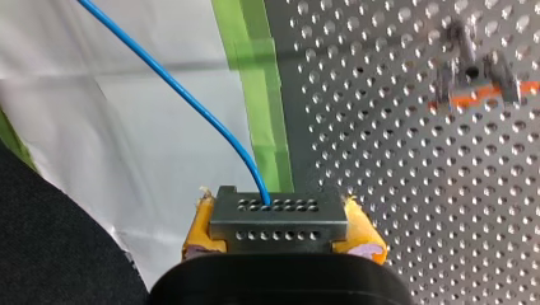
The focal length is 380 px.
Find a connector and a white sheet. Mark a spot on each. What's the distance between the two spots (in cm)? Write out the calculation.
Connector: pixel (278, 223), depth ≈ 11.1 cm
White sheet: pixel (116, 145), depth ≈ 50.4 cm
Gap in the image plane ≈ 20.9 cm
Depth gap = 50.4 − 11.1 = 39.3 cm
Total distance = √(gap in the image plane² + depth gap²) = √(20.9² + 39.3²) = 44.5 cm
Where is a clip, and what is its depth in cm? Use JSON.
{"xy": [503, 78], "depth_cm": 15.9}
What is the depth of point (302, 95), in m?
0.361
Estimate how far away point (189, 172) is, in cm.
47.2
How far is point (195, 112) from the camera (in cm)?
42.0
